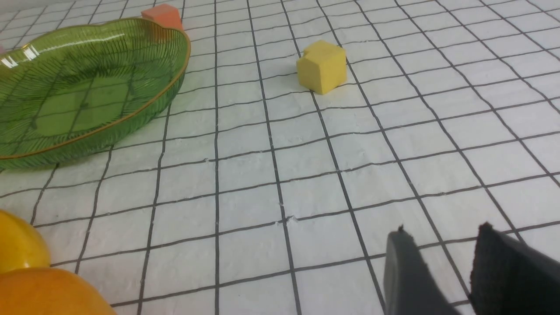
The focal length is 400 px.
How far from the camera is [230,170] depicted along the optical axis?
33.7cm

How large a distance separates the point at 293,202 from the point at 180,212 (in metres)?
0.089

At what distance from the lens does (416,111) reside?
36.2 cm

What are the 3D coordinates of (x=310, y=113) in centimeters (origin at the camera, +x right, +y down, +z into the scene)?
(2.1, -4.9, 38.0)

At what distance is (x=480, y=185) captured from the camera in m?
0.290

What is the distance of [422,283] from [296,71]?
1.238 feet

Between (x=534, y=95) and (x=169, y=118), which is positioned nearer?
(x=534, y=95)

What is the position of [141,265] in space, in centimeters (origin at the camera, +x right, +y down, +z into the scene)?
(-10.3, 7.1, 27.8)

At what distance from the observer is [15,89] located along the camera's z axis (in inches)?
18.47

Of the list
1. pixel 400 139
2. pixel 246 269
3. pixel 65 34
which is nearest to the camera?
pixel 246 269

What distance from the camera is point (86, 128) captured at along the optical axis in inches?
16.13

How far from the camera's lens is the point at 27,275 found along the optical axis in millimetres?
219

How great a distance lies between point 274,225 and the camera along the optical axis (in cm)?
28.8

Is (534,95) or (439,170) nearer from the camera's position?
(439,170)

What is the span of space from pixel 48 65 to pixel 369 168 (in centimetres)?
42.0

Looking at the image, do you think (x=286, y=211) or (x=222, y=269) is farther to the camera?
(x=286, y=211)

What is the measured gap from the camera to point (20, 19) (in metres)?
0.655

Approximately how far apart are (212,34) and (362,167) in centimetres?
32.4

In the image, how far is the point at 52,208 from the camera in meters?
0.331

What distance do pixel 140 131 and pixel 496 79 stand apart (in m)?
0.349

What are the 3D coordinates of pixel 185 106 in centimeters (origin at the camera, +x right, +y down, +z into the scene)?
(-10.8, -6.1, 41.6)

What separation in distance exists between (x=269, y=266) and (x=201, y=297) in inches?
1.85

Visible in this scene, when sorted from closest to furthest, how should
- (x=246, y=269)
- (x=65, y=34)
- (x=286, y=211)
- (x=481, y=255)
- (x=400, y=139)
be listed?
(x=481, y=255) → (x=246, y=269) → (x=286, y=211) → (x=400, y=139) → (x=65, y=34)
